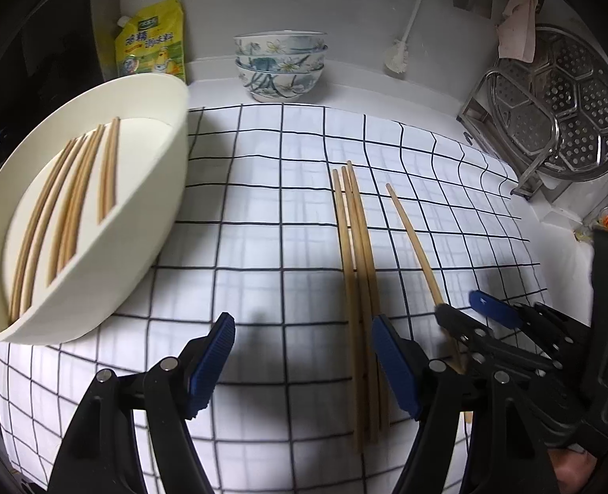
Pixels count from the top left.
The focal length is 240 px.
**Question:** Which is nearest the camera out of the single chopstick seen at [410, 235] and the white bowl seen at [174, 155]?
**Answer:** the white bowl

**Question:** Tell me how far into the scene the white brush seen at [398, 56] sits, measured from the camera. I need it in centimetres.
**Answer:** approx. 29.1 centimetres

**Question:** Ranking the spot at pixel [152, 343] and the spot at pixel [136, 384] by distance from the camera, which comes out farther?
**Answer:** the spot at pixel [152, 343]

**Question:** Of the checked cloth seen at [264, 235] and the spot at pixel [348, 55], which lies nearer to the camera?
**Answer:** the checked cloth seen at [264, 235]

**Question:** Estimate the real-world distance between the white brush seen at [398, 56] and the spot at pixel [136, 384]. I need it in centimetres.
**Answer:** approx. 49.3 centimetres

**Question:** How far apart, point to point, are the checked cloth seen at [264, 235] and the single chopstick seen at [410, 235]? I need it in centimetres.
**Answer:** approx. 12.8 centimetres

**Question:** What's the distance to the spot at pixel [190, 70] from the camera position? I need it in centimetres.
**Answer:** approx. 29.2 centimetres

